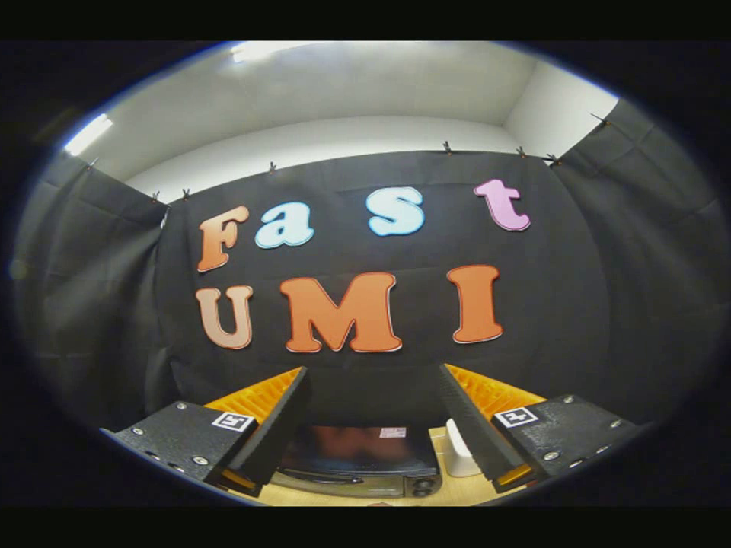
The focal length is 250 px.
**i need the depth for the surface at (483, 240)
Report lengths in centimetres. A rough figure will do. Digits only.**
76

**What's the distance to the surface at (187, 250) from the camera position (centimetres)? A rough figure will do. Digits only.**
96

**distance camera the surface at (378, 361)
Report lengths in centimetres. A rough figure will do. Digits only.**
71

**What's the distance from my viewpoint to the surface at (362, 208) (centimetres)? A rough figure will do. Digits only.**
85

**What is the distance between the surface at (187, 250) and the surface at (418, 211), measured point to point (centimetres)? A rough figure will do. Digits only.**
104

**Could you estimate how far the surface at (418, 211) is from the camera (centimetres)? A rough figure will do. Digits only.**
82

**The surface at (378, 361) and the surface at (483, 240): distance (centimetres)? A rough figure will do. Digits only.**
57

**how far away is the surface at (341, 234) from the camera in this shot
Report lengths in centimetres. A rough figure will do. Digits only.**
84

